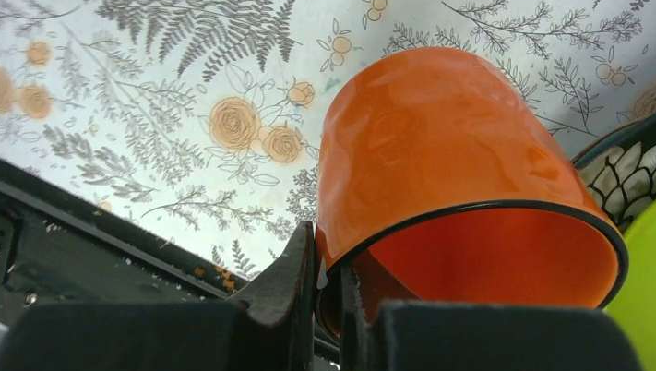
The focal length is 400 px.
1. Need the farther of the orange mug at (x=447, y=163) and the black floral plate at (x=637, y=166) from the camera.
the black floral plate
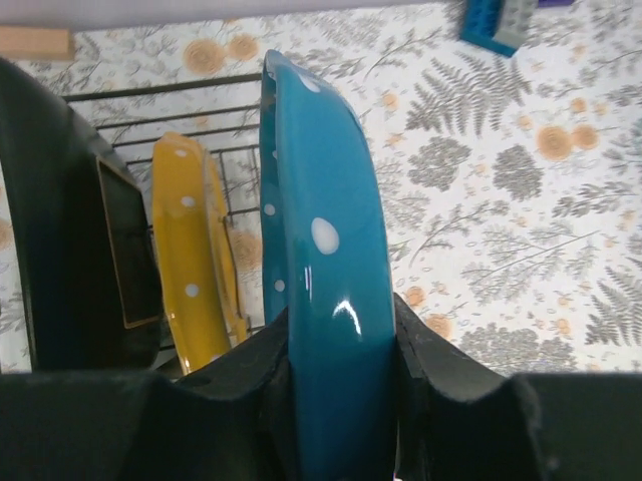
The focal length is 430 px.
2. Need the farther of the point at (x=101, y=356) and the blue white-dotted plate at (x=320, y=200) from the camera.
the point at (x=101, y=356)
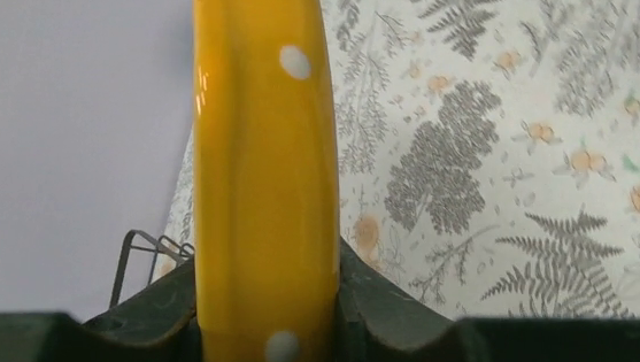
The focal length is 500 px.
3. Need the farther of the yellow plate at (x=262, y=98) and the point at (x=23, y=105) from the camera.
the point at (x=23, y=105)
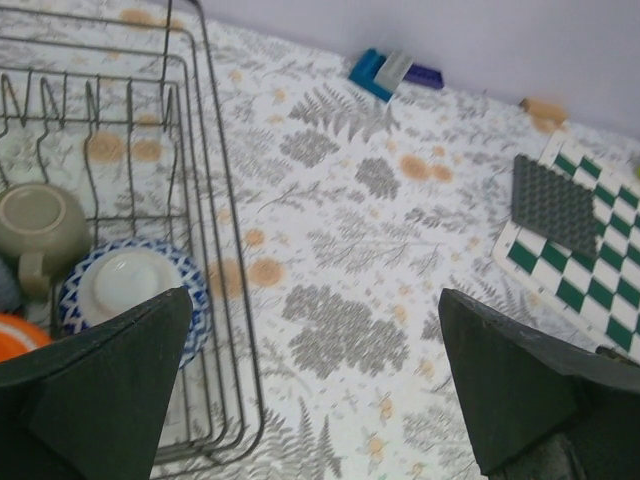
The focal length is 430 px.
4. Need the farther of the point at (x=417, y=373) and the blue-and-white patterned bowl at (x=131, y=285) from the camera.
the point at (x=417, y=373)
